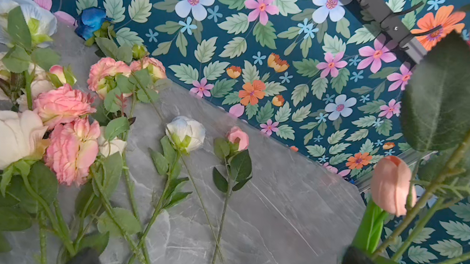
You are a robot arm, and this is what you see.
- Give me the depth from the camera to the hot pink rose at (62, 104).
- About 296 millimetres.
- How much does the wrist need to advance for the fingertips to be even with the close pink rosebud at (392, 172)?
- 98 millimetres forward.
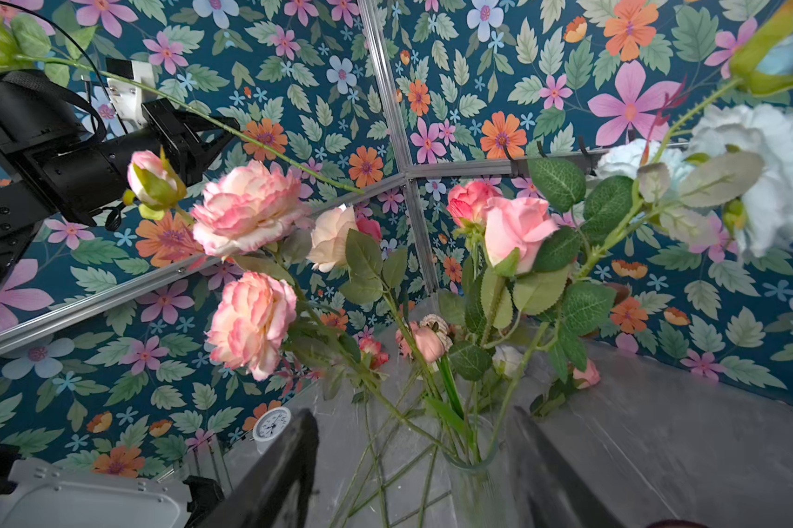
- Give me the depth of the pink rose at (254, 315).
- About 203 millimetres.
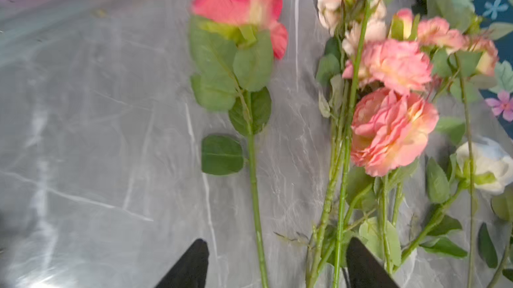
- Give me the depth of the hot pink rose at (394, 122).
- About 177 millimetres.
